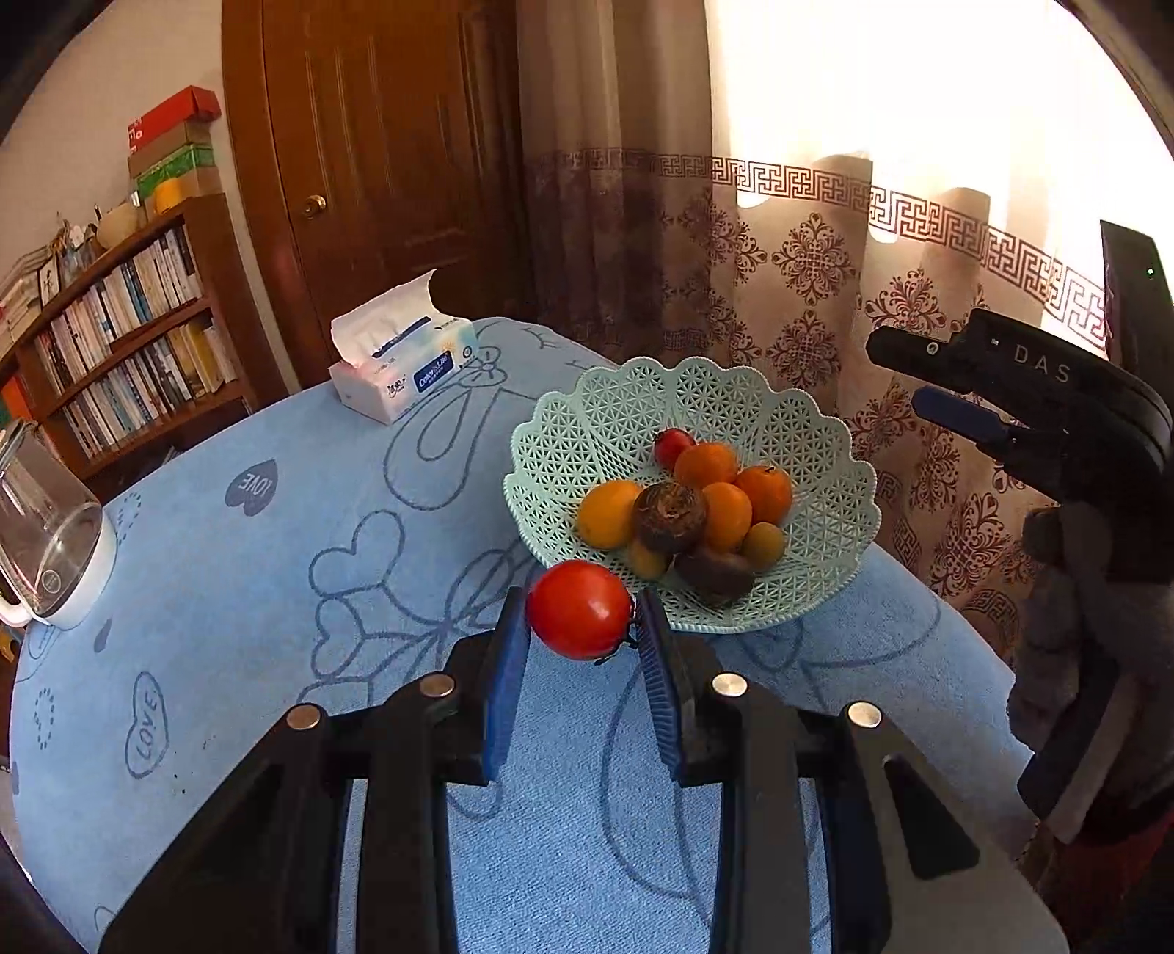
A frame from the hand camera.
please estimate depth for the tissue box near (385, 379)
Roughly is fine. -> 36 centimetres
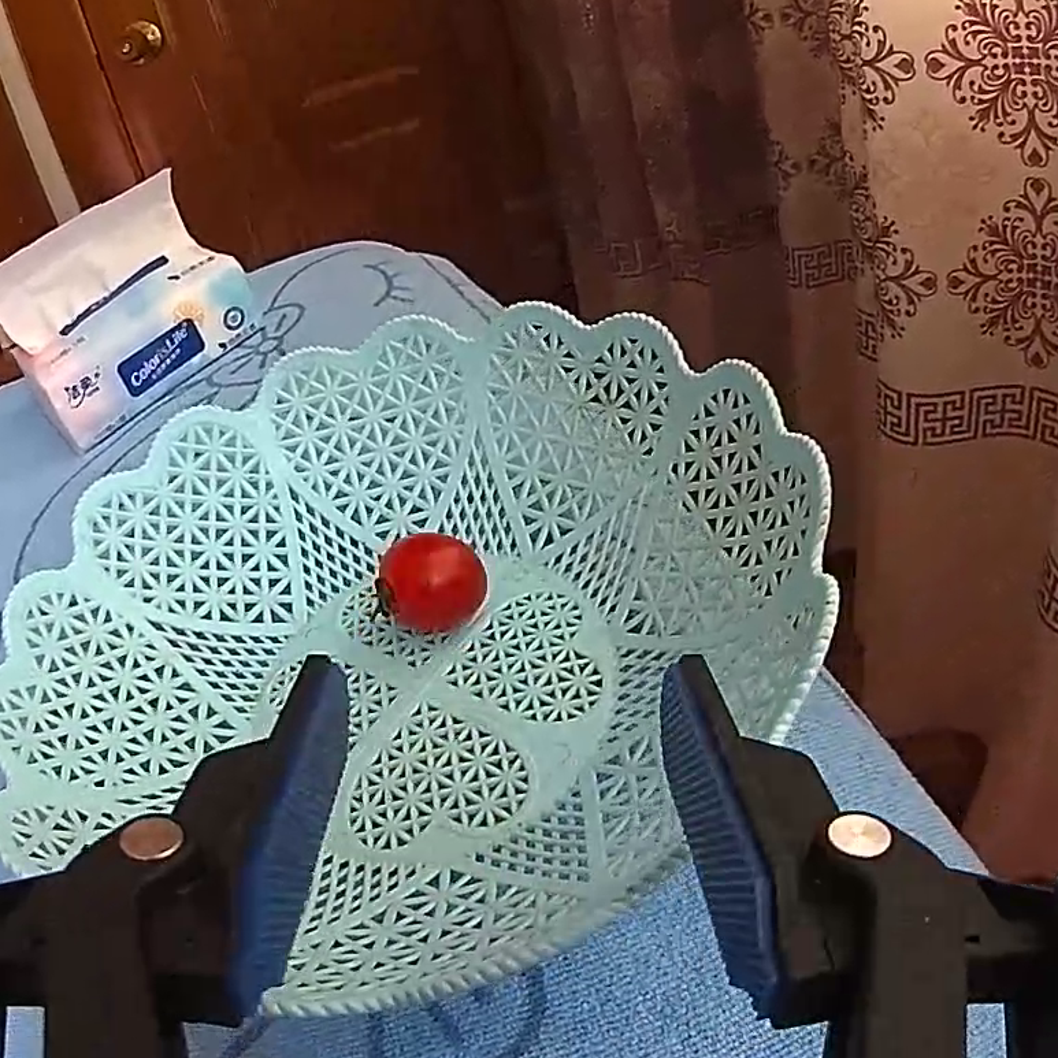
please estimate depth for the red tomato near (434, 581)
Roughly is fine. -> 23 centimetres
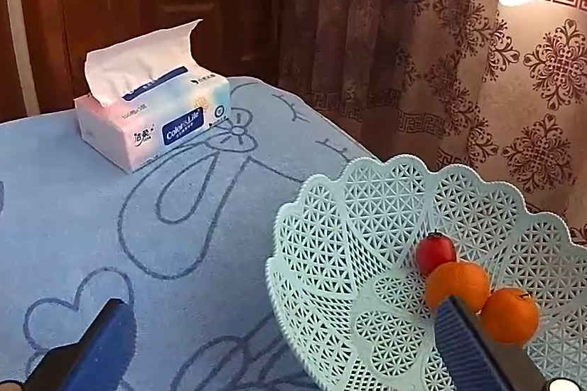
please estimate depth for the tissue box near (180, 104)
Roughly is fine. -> 38 centimetres
